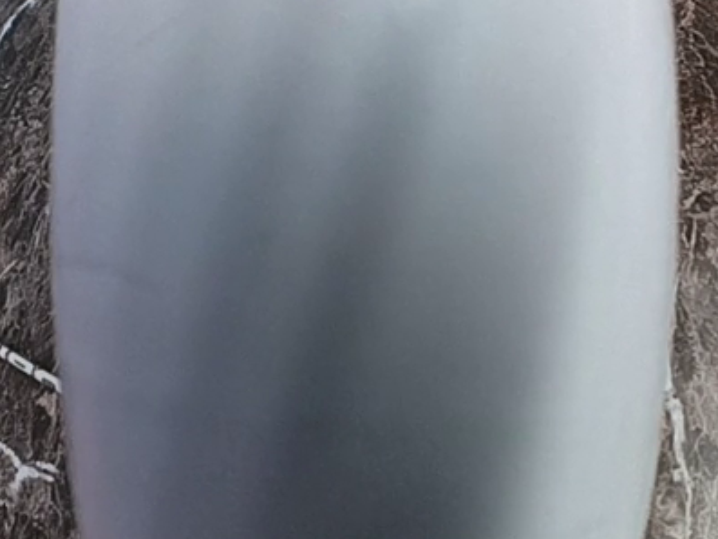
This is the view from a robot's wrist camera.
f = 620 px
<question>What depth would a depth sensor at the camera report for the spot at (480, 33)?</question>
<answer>~4.4 cm.</answer>
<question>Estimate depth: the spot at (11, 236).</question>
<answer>~34.3 cm.</answer>
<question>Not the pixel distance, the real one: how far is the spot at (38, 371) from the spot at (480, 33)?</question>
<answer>~31.1 cm.</answer>
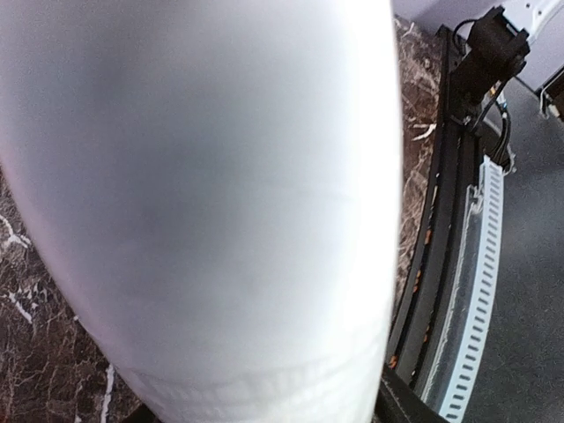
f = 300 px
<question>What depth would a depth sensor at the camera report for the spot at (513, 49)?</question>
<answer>~26.3 cm.</answer>
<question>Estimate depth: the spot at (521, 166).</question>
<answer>~36.8 cm.</answer>
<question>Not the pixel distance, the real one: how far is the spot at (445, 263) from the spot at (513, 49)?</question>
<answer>~29.2 cm.</answer>
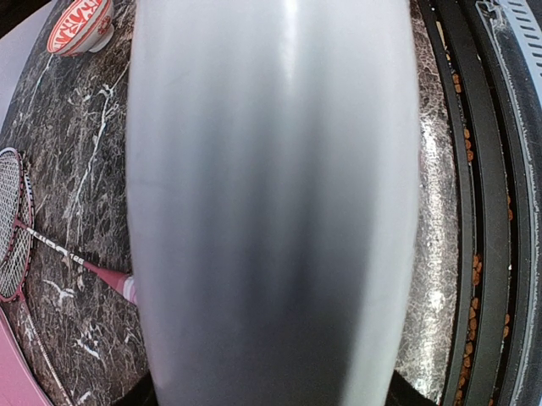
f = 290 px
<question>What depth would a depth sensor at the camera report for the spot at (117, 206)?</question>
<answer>~25.0 cm.</answer>
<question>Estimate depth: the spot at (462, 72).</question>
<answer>~17.3 cm.</answer>
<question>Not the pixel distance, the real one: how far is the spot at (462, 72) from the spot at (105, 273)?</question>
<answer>~33.7 cm.</answer>
